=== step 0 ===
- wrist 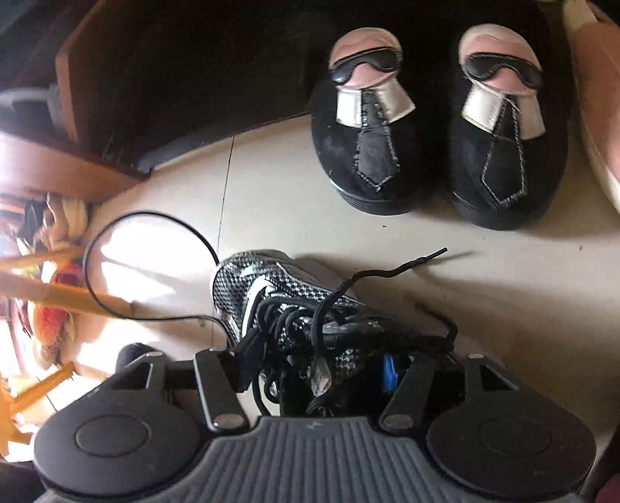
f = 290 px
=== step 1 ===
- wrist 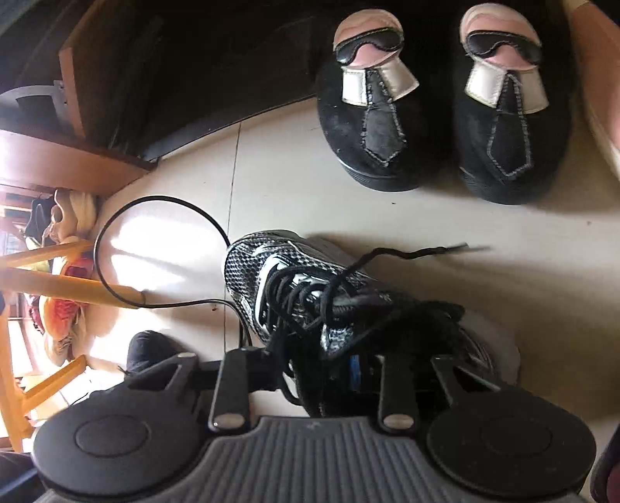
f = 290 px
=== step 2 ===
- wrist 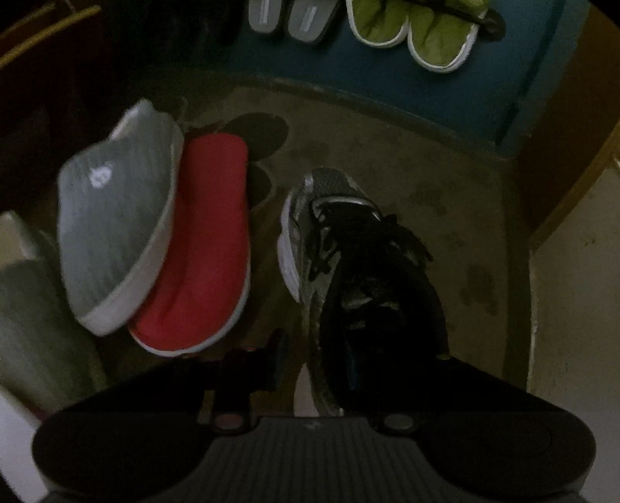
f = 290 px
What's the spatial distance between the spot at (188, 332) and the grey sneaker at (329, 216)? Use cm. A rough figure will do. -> Measured in 3D, the distance from the spot at (188, 332) to the grey sneaker at (329, 216) is 12 centimeters.
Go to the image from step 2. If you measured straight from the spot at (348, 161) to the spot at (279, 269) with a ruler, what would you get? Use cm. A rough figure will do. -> In the real scene, the spot at (348, 161) and the spot at (279, 269) are separated by 18 centimeters, point to point.
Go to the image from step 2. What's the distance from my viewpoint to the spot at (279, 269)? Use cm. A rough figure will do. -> The range from the camera to the spot at (279, 269) is 25 centimeters.
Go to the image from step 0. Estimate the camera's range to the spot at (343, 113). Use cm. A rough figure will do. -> The z-distance from the camera to the spot at (343, 113) is 17 centimeters.
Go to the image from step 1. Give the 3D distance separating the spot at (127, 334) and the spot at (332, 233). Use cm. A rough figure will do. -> A straight line from the spot at (127, 334) to the spot at (332, 233) would be 41 centimeters long.
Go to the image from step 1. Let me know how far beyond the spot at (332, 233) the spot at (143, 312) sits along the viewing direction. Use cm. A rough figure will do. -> The range offset of the spot at (143, 312) beyond the spot at (332, 233) is 15 centimeters.
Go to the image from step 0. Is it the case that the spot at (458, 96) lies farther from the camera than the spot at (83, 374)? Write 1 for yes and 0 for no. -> 0
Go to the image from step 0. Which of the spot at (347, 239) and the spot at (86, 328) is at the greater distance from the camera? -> In terms of distance to the camera, between the spot at (347, 239) and the spot at (86, 328) the larger belongs to the spot at (86, 328).
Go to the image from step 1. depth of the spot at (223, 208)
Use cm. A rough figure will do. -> The z-distance from the camera to the spot at (223, 208) is 30 centimeters.
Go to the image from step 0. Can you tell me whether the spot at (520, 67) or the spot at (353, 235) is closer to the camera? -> In the comparison between the spot at (520, 67) and the spot at (353, 235), the closer to the camera is the spot at (520, 67).
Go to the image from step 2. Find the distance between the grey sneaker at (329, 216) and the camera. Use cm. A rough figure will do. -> Along the camera's viewing axis, the grey sneaker at (329, 216) is 17 centimeters out.
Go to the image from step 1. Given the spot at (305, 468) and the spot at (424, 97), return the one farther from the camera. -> From the camera's viewpoint, the farther of the spot at (305, 468) and the spot at (424, 97) is the spot at (424, 97).
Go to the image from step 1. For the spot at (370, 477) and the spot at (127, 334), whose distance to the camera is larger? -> Between the spot at (370, 477) and the spot at (127, 334), the object deeper in the scene is the spot at (127, 334).
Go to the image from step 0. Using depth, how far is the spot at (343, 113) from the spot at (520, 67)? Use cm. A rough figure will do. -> The spot at (343, 113) and the spot at (520, 67) are 12 centimeters apart.
